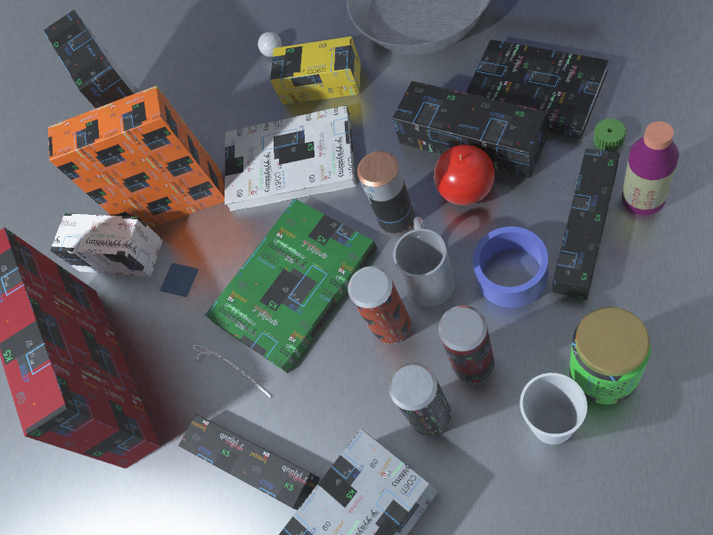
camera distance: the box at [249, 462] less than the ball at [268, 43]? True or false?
true
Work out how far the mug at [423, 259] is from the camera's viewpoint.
93.7cm
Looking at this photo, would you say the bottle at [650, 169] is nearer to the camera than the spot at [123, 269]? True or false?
true
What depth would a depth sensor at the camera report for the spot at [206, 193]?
105.2cm
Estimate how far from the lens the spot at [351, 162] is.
104.4cm
